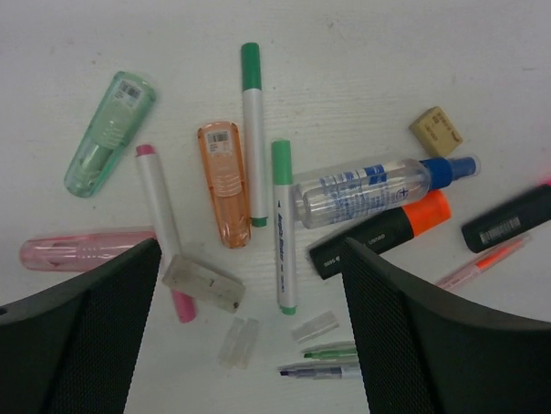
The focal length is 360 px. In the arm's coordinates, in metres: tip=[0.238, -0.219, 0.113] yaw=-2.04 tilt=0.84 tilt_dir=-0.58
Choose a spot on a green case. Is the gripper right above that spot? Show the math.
Green case: at (109, 135)
Where the gripper would land: (233, 241)
Error right in the image ≈ -0.080 m
Error up in the image ≈ 0.068 m
Image right, in the arm's axes = (cos(yaw), sin(yaw)) = (cos(-2.04), sin(-2.04)) = (-0.452, -0.892)
Image up, in the arm's axes = (-sin(yaw), cos(yaw)) = (0.892, -0.452)
Move = error right × image right + error up × image up = -0.080 × (-0.452, -0.892) + 0.068 × (0.892, -0.452) = (0.097, 0.041) m
Target = tip + move = (0.238, -0.219) + (0.097, 0.041) = (0.335, -0.178) m
Length of the move = √(0.097² + 0.041²) = 0.105 m
Lined up (within 0.02 m)? 0.105 ≥ 0.02, so no
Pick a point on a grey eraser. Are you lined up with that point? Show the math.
Grey eraser: at (202, 282)
Where the gripper would land: (233, 241)
Error right in the image ≈ -0.020 m
Error up in the image ≈ -0.026 m
Image right, in the arm's axes = (cos(yaw), sin(yaw)) = (cos(-2.04), sin(-2.04)) = (-0.452, -0.892)
Image up, in the arm's axes = (-sin(yaw), cos(yaw)) = (0.892, -0.452)
Move = error right × image right + error up × image up = -0.020 × (-0.452, -0.892) + (-0.026) × (0.892, -0.452) = (-0.014, 0.030) m
Target = tip + move = (0.238, -0.219) + (-0.014, 0.030) = (0.224, -0.189) m
Length of the move = √((-0.014)² + 0.030²) = 0.033 m
Lined up (within 0.02 m)? 0.033 ≥ 0.02, so no
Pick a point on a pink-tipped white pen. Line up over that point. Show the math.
Pink-tipped white pen: at (161, 213)
Where the gripper would land: (233, 241)
Error right in the image ≈ -0.049 m
Error up in the image ≈ 0.019 m
Image right, in the arm's axes = (cos(yaw), sin(yaw)) = (cos(-2.04), sin(-2.04)) = (-0.452, -0.892)
Image up, in the arm's axes = (-sin(yaw), cos(yaw)) = (0.892, -0.452)
Move = error right × image right + error up × image up = -0.049 × (-0.452, -0.892) + 0.019 × (0.892, -0.452) = (0.039, 0.035) m
Target = tip + move = (0.238, -0.219) + (0.039, 0.035) = (0.277, -0.184) m
Length of the move = √(0.039² + 0.035²) = 0.052 m
Lined up before the move (within 0.02 m)? 0.052 ≥ 0.02, so no
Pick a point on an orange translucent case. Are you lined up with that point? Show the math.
Orange translucent case: at (223, 182)
Where the gripper would land: (233, 241)
Error right in the image ≈ -0.007 m
Error up in the image ≈ 0.039 m
Image right, in the arm's axes = (cos(yaw), sin(yaw)) = (cos(-2.04), sin(-2.04)) = (-0.452, -0.892)
Image up, in the arm's axes = (-sin(yaw), cos(yaw)) = (0.892, -0.452)
Move = error right × image right + error up × image up = -0.007 × (-0.452, -0.892) + 0.039 × (0.892, -0.452) = (0.038, -0.011) m
Target = tip + move = (0.238, -0.219) + (0.038, -0.011) = (0.276, -0.230) m
Length of the move = √(0.038² + (-0.011)²) = 0.040 m
Lined up (within 0.02 m)? 0.040 ≥ 0.02, so no
